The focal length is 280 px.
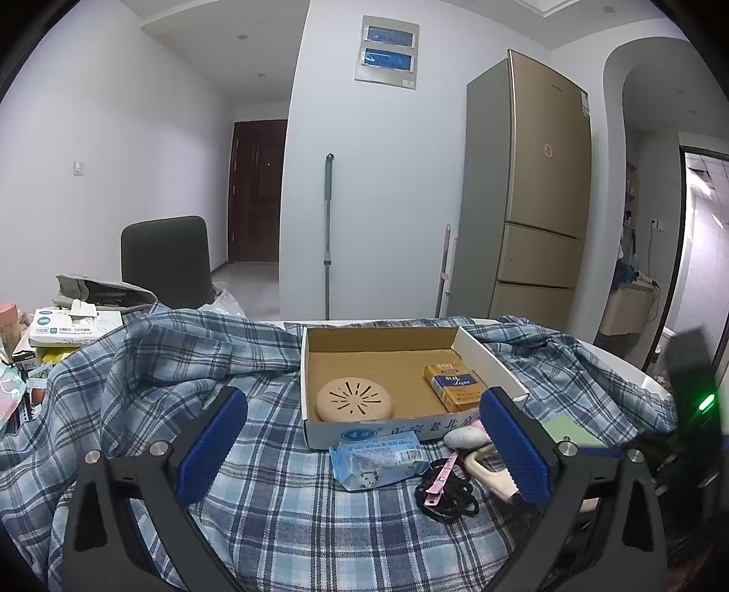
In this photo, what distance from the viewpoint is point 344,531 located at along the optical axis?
15.6cm

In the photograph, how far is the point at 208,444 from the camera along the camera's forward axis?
7.0 centimetres

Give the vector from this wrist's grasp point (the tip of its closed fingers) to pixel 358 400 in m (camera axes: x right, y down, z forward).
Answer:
(-0.005, 0.064, 0.154)

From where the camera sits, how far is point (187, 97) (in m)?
1.736

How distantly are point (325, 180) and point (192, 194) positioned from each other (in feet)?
7.010

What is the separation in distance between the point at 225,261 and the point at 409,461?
419.7cm

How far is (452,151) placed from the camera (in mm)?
1294

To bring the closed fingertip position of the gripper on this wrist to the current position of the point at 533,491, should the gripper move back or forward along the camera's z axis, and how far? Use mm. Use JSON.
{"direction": "back", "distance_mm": 74}

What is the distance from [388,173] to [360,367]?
1.223m

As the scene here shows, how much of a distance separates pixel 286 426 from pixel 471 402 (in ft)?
0.653

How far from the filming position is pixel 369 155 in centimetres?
126.9

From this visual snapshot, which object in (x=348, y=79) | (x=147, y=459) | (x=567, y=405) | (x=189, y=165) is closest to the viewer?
(x=147, y=459)

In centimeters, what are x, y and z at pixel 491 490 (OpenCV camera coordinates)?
(10.8, 15.6, 18.2)

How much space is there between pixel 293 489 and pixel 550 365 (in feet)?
1.338

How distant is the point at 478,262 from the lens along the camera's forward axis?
4.045ft

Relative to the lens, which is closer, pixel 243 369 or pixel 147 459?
pixel 147 459

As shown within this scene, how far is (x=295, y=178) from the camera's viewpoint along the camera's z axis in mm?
1265

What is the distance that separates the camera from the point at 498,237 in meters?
1.049

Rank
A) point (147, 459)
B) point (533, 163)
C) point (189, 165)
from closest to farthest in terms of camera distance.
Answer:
point (147, 459) → point (533, 163) → point (189, 165)

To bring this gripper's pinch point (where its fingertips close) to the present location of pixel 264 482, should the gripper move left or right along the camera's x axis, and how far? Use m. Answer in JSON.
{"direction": "left", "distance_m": 0.083}

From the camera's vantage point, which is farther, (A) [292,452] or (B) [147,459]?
(A) [292,452]

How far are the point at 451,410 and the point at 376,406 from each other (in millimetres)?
85

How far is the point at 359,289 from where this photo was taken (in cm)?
150.4

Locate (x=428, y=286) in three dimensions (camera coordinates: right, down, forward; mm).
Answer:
(365, -120, 1549)

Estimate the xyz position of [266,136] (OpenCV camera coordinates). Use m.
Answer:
(-1.395, -2.432, 3.280)

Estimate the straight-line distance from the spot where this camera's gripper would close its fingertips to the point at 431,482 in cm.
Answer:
12.6
